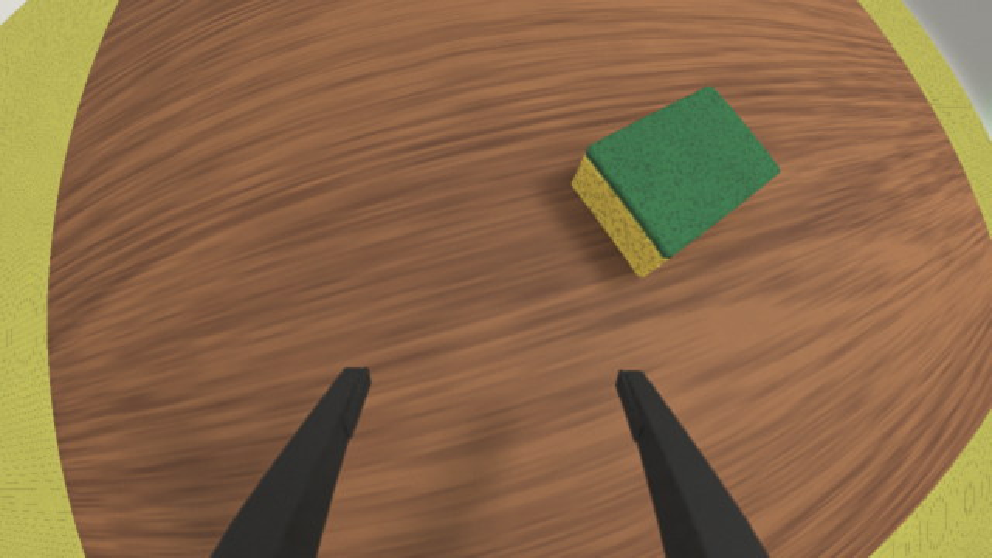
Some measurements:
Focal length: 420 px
**distance gripper fingertips→the sponge?**
It's 11.5 cm.

**distance gripper fingertips→the point at (375, 361)?**
It's 7.9 cm.

**distance gripper fingertips→the point at (764, 355)?**
It's 15.3 cm.

**distance gripper fingertips→the point at (823, 461)?**
It's 20.2 cm.

